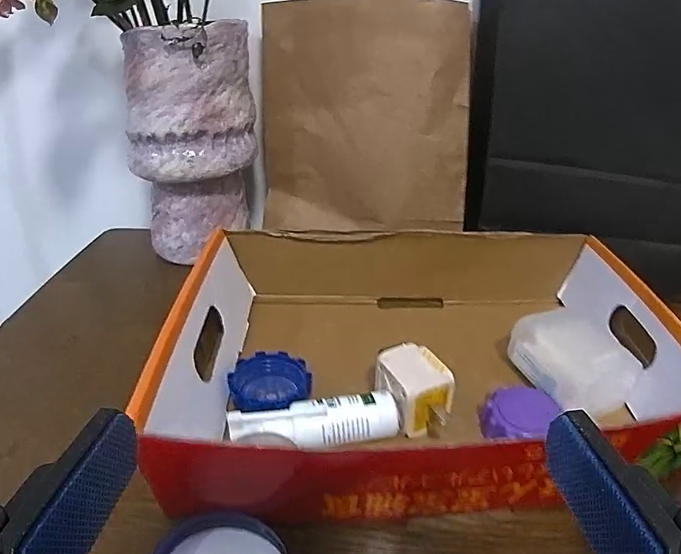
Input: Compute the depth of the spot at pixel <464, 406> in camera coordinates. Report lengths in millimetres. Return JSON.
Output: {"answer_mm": 306}
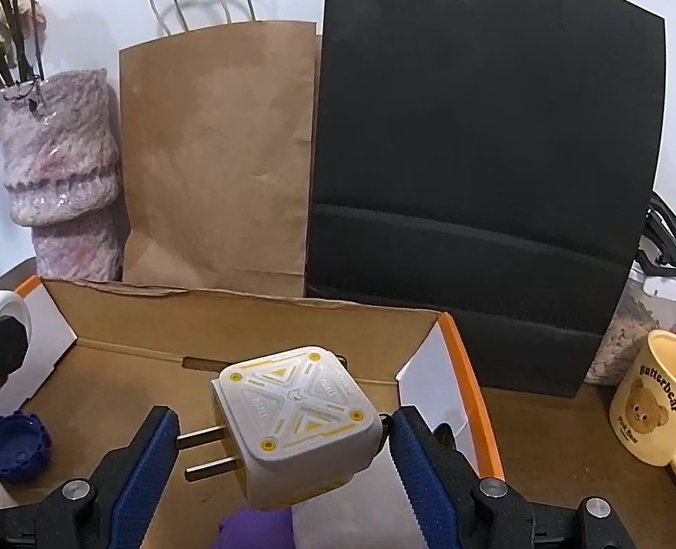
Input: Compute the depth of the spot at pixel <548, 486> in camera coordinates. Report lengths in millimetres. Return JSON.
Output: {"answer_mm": 209}
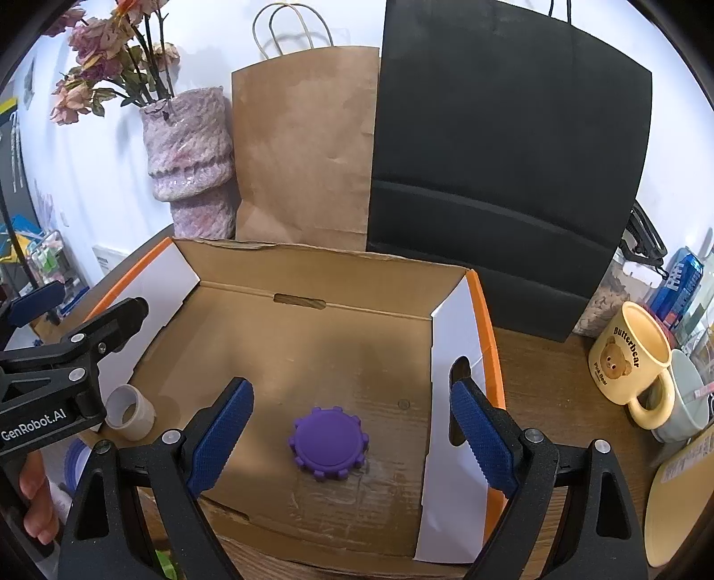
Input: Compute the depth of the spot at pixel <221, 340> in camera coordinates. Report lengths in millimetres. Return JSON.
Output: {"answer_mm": 243}
